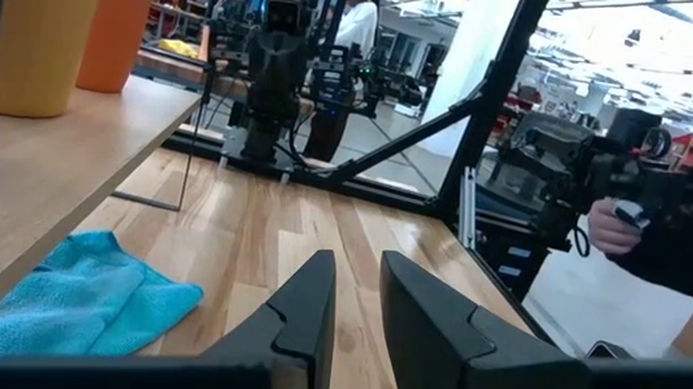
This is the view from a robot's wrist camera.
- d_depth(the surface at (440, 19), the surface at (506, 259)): 345.0 cm
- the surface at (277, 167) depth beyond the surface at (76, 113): 45.8 cm
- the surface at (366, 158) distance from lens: 77.5 cm
